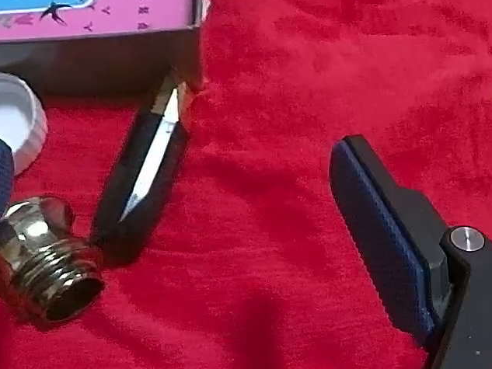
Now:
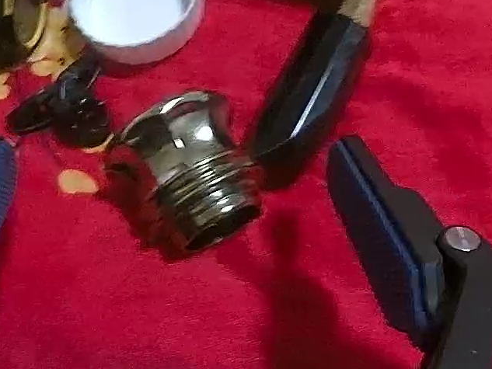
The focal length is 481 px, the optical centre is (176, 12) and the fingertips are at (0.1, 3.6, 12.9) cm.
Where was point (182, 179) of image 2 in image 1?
[28, 264]
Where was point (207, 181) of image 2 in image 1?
[47, 263]
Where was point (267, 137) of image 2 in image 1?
[104, 225]
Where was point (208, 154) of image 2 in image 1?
[46, 244]
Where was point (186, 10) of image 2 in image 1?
[30, 130]
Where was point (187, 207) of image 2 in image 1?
[37, 285]
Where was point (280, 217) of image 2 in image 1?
[126, 286]
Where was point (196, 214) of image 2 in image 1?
[45, 289]
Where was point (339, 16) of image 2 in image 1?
[152, 114]
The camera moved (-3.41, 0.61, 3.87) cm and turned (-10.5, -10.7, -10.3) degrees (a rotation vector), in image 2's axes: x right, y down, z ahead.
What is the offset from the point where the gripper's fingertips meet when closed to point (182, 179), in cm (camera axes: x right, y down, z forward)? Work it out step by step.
Match in image 1: (28, 264)
Lens distortion: too large to triangulate
Estimated depth ≈ 11.8 cm
Right of the camera ≈ 0.2 cm
Down from the camera ≈ 4.3 cm
Offset = (right, down, depth) - fingertips = (0.2, 4.3, 11.8) - (0.1, 3.6, 12.9) = (0.1, 0.7, -1.1) cm
Between the fingers? yes
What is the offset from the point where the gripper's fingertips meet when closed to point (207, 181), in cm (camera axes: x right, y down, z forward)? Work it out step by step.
Match in image 1: (47, 263)
Lens distortion: too large to triangulate
Estimated depth ≈ 11.7 cm
Right of the camera ≈ 0.8 cm
Down from the camera ≈ 4.3 cm
Offset = (right, down, depth) - fingertips = (0.8, 4.3, 11.7) - (0.1, 3.6, 12.9) = (0.7, 0.7, -1.2) cm
Between the fingers? yes
